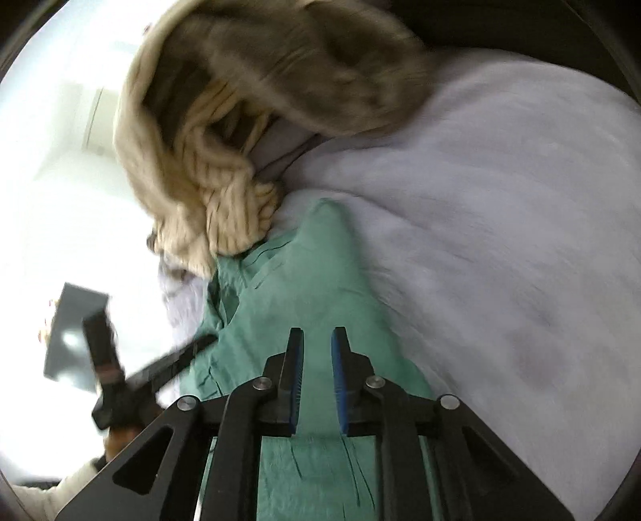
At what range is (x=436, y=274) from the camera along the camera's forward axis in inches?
6.20

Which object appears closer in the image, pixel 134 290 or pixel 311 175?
pixel 311 175

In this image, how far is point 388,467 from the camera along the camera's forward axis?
4.4 cm

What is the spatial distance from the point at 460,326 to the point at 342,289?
98mm

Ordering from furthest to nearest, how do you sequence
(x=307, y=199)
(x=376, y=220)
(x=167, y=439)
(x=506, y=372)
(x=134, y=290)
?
(x=134, y=290)
(x=307, y=199)
(x=376, y=220)
(x=506, y=372)
(x=167, y=439)

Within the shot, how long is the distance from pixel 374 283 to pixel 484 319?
90 millimetres

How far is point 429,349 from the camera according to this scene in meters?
0.152

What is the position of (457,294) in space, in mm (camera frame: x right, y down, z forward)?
(96, 16, 149)

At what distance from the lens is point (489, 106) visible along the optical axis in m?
0.144

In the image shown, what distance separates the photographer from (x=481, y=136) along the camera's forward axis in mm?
149

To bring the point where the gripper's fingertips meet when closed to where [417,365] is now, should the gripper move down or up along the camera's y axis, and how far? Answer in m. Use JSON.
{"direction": "down", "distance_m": 0.029}

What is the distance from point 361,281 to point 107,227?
6.877ft

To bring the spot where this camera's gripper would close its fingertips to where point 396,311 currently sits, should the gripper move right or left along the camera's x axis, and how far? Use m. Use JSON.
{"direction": "right", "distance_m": 0.059}

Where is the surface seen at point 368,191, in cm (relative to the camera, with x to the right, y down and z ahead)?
(4.9, -7.5, 22.1)

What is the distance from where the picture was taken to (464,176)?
0.154 m

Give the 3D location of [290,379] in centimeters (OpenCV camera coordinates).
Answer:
(-1.0, 3.9, 8.3)

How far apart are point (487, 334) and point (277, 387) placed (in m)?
0.130

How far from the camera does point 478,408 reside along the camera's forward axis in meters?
0.110

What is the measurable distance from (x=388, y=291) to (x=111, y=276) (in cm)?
187.6

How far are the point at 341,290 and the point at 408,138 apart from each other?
0.518 ft

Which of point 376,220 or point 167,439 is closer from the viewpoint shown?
point 167,439

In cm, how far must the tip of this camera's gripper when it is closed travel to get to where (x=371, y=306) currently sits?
6.6

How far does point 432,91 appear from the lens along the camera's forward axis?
0.181m

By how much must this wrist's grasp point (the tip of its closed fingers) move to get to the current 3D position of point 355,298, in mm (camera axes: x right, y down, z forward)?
(29, -15, 61)

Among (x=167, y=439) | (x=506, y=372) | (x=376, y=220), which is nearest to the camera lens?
(x=167, y=439)

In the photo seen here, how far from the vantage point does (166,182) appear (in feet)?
0.809
